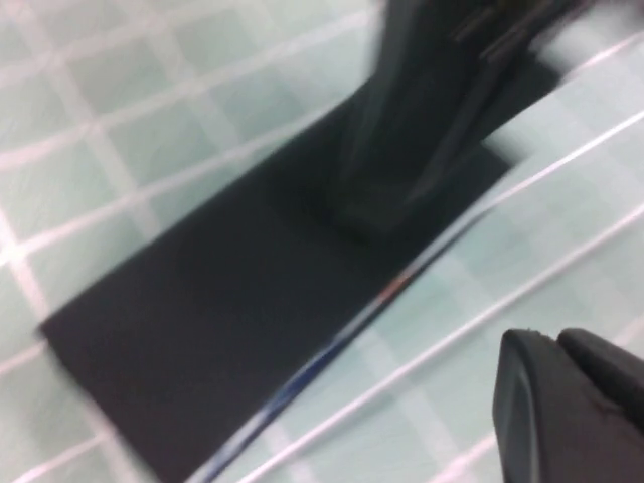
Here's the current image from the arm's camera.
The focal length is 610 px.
<question>Is the camera closer to the spot at (484, 168) than to the spot at (229, 87)? (yes/no)</question>
<answer>Yes</answer>
<question>Calculate the distance from the spot at (100, 466) to the spot at (484, 168).</question>
<answer>19.0 cm</answer>
<question>Which is closer to where the photo was taken from, the spot at (418, 293) or the spot at (309, 53)?</question>
<answer>The spot at (418, 293)</answer>
